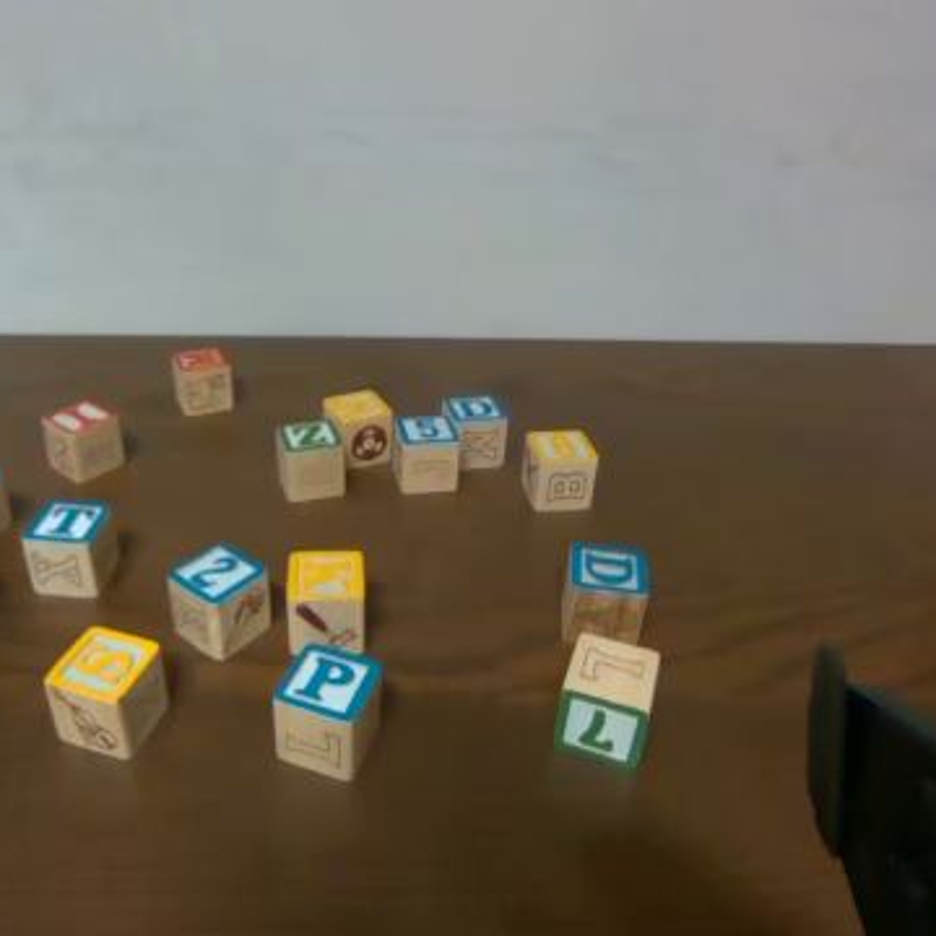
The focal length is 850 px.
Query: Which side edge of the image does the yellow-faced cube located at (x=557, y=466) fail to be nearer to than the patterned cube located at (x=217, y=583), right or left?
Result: Left.
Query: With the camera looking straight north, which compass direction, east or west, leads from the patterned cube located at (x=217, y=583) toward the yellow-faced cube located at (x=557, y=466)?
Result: East.
